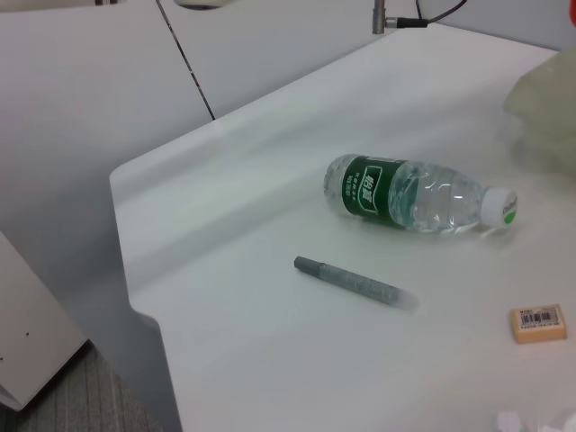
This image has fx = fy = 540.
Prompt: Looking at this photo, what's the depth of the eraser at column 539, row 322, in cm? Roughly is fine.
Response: 37 cm

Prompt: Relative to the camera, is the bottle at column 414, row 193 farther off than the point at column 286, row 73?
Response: no

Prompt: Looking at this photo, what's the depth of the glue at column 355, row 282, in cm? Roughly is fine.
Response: 46 cm

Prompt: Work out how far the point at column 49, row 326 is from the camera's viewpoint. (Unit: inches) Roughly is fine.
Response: 68 in

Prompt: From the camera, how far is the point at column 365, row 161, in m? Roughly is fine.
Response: 0.51 m

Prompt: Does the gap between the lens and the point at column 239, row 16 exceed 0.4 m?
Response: yes

